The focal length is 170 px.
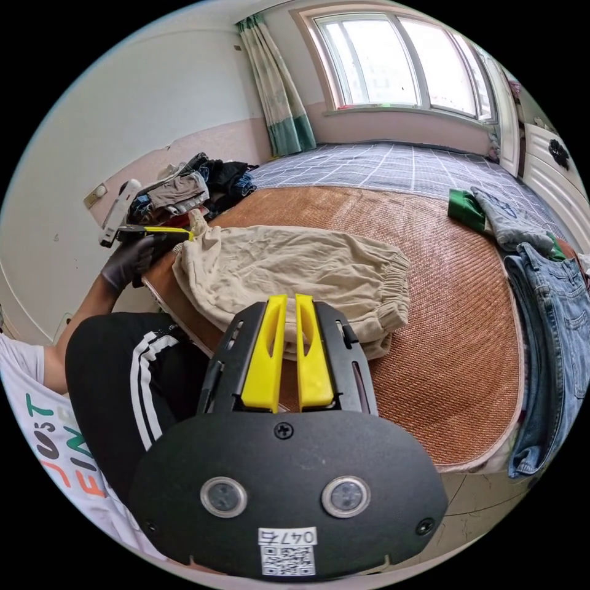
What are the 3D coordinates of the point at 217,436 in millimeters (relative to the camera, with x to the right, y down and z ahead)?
(-25, 43, 41)

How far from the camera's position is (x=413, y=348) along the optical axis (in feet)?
0.580

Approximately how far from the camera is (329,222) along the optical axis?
0.390 meters

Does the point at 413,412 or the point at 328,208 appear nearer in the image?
the point at 413,412

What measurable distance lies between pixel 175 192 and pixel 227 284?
0.466m

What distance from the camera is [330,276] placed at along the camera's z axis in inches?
9.66

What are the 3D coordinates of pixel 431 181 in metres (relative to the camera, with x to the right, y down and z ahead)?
(0.520, -0.452, 0.446)

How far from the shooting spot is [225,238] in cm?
41.2

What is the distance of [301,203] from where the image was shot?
0.492m

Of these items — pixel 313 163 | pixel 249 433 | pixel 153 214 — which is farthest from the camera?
pixel 313 163

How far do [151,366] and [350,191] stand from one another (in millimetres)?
660

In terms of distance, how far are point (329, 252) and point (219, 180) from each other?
59.4 centimetres

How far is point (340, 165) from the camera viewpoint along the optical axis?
72.8 centimetres

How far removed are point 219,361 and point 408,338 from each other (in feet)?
0.691

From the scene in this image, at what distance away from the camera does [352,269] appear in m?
0.237

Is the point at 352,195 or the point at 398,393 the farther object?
the point at 352,195

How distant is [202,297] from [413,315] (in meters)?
0.330

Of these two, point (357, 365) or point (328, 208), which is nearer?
point (357, 365)

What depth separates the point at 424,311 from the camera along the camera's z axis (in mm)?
200

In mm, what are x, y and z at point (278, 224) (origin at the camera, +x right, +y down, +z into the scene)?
(-48, -205, 443)

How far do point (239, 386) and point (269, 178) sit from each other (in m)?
1.065

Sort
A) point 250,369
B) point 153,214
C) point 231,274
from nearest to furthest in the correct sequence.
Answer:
point 250,369
point 231,274
point 153,214

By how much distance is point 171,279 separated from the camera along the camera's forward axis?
410 millimetres
